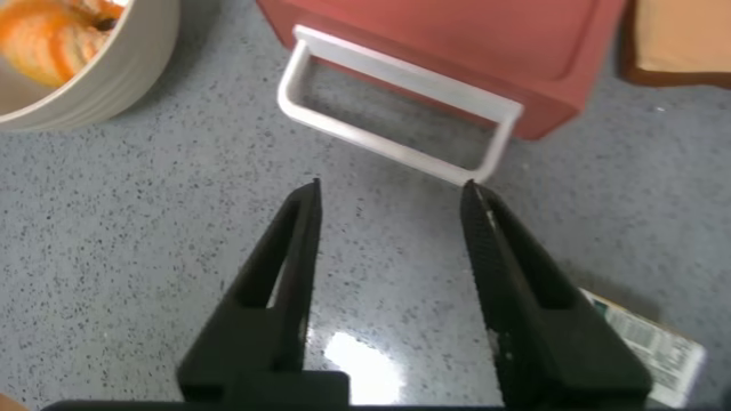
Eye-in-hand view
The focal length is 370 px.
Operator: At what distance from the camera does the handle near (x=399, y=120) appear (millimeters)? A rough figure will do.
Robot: It's about 288 millimetres away.
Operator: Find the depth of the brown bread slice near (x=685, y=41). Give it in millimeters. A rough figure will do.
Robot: Depth: 248 millimetres.
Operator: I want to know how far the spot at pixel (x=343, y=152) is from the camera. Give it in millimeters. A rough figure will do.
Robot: Maybe 290 millimetres.
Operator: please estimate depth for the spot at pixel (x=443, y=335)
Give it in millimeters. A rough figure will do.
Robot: Around 273 millimetres.
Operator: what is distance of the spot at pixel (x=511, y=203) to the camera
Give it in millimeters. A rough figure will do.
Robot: Its depth is about 276 millimetres.
